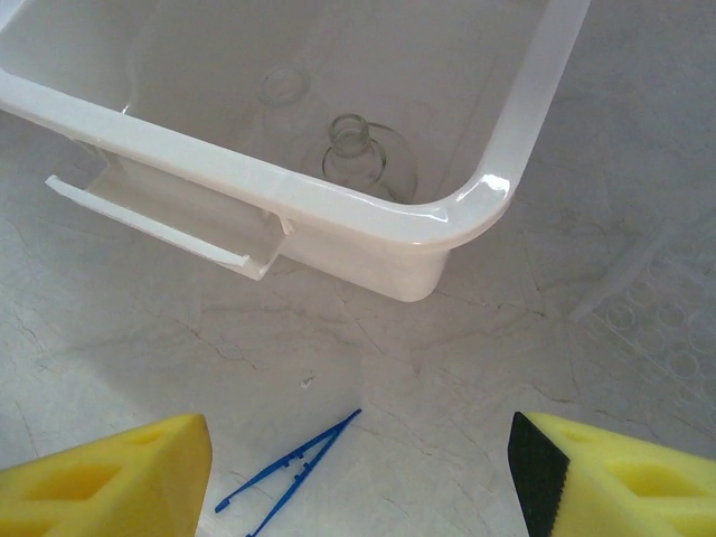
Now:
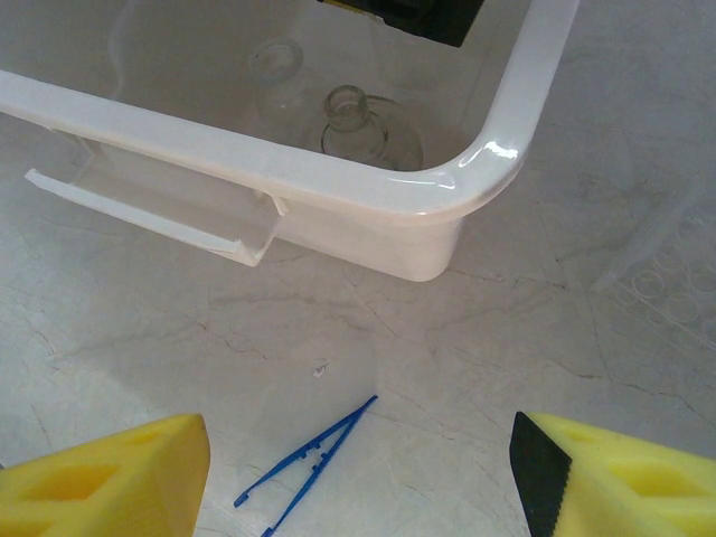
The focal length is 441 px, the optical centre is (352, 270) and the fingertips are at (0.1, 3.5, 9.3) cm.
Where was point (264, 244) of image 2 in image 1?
[269, 260]
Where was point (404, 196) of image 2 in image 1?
[401, 226]
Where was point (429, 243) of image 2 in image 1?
[420, 268]
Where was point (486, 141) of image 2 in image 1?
[480, 178]
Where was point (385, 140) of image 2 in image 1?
[383, 166]
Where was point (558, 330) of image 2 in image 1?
[536, 355]
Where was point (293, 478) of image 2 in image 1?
[275, 486]
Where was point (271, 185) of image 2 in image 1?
[280, 207]
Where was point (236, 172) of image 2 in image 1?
[248, 193]
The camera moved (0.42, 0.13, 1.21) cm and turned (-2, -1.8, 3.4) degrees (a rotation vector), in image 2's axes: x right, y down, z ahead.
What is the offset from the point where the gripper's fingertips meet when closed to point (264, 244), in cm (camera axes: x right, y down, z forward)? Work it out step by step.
Match in image 1: (269, 260)
Lens distortion: small
Corrected for the turn = (269, 260) rotated by (2, 1.8, -3.4) degrees = (282, 249)
Parallax in x = 282 - 264 = 18 px
Pixels from centre = 282 - 352 = -70 px
Depth = (focal length * move right - pixels from centre * move ahead) / parallax = (441 * 0.42 - (-70) * 1.21) / 18 = (185.22 - (-84.7)) / 18 = 269.92 / 18 = 15.0 cm
Right of the camera = (x - centre x) * depth / focal length = (264 - 352) * 15.0 / 441 = -3.0 cm
Down from the camera = (y - centre y) * depth / focal length = (244 - 270) * 15.0 / 441 = -0.9 cm
From the fingertips = (right, down, depth) - fingertips = (-3.0, -0.9, 15.0) - (0.1, 3.5, 9.3) = (-3.1, -4.4, 5.7) cm
Is that point where the fingertips would close? no
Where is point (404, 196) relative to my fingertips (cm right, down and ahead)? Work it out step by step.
Match in image 1: (401, 226)
Lens distortion: small
Corrected for the turn = (401, 226) rotated by (2, 1.8, -3.4) degrees = (412, 207)
Parallax in y = 207 - 196 = 11 px
Pixels from centre = 207 - 270 = -63 px
Depth = (focal length * move down - pixels from centre * move ahead) / parallax = (441 * 0.13 - (-63) * 1.21) / 11 = (57.33 - (-76.23)) / 11 = 133.56 / 11 = 12.1 cm
Right of the camera = (x - centre x) * depth / focal length = (404 - 352) * 12.1 / 441 = 1.4 cm
Down from the camera = (y - centre y) * depth / focal length = (196 - 270) * 12.1 / 441 = -2.0 cm
From the fingertips = (right, down, depth) - fingertips = (1.4, -2.0, 12.1) - (0.1, 3.5, 9.3) = (1.3, -5.5, 2.8) cm
Is that point where the fingertips would close? no
